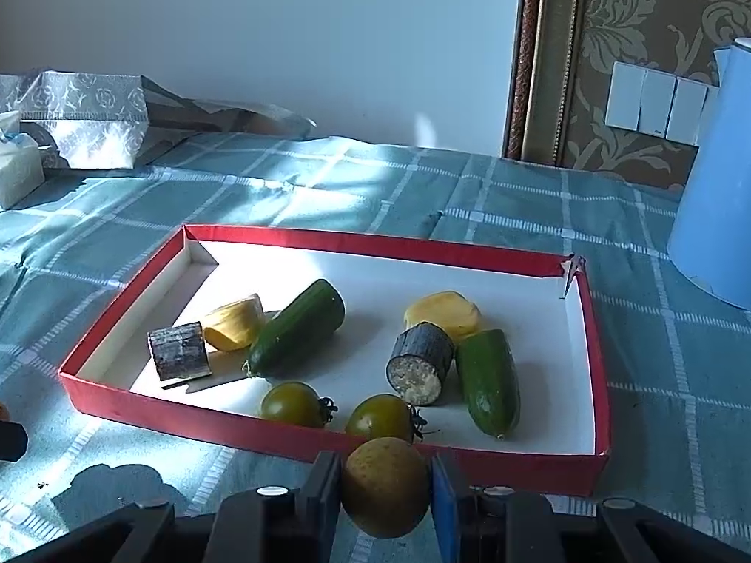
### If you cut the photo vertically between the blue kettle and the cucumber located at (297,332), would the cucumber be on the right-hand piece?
No.

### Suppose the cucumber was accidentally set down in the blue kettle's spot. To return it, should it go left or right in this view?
Left.

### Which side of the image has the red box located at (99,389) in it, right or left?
Left.

